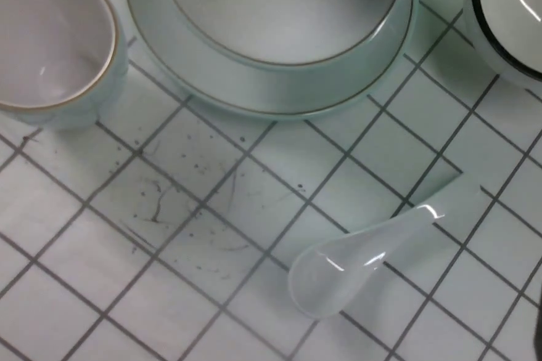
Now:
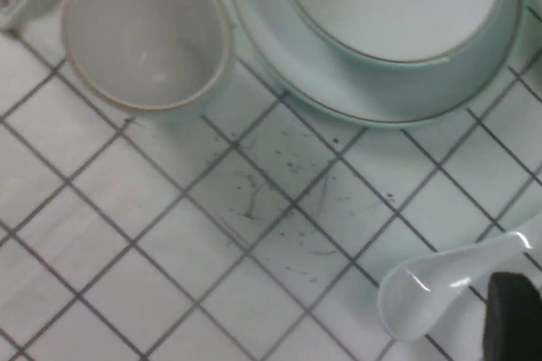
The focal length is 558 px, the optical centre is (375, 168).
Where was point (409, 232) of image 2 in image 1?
[321, 218]
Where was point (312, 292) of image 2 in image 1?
[225, 289]
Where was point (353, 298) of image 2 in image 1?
[268, 289]
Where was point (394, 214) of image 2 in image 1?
[305, 203]
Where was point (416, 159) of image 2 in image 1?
[324, 149]
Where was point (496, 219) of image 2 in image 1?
[407, 197]
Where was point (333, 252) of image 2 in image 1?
[245, 247]
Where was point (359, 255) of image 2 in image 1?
[272, 247]
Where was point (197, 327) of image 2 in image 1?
[105, 338]
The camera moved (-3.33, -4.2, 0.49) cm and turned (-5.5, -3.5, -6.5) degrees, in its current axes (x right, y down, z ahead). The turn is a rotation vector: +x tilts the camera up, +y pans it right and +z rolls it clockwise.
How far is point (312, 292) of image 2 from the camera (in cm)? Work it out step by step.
Same point in image 1: (225, 289)
Lens distortion: small
Without the rotation = (225, 289) rotated by (5.5, 3.5, 6.5) degrees = (254, 217)
Parallax in y = 217 - 292 = -75 px
Pixels from centre = 217 - 168 = 49 px
Depth = (focal length · move down - pixels from centre · move ahead) / parallax = (558 · (-4.2) - 49 · 0.49) / (-75) = (-2343.6 - 24.01) / (-75) = -2367.61 / (-75) = 31.6 cm
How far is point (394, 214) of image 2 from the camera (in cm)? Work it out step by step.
Same point in image 1: (305, 203)
Lens distortion: small
Without the rotation = (305, 203) rotated by (5.5, 3.5, 6.5) degrees = (339, 143)
Parallax in y = 143 - 214 = -71 px
Pixels from centre = 143 - 168 = -25 px
Depth = (focal length · move down - pixels from centre · move ahead) / parallax = (558 · (-4.2) - (-25) · 0.49) / (-71) = (-2343.6 - (-12.25)) / (-71) = -2331.35 / (-71) = 32.8 cm
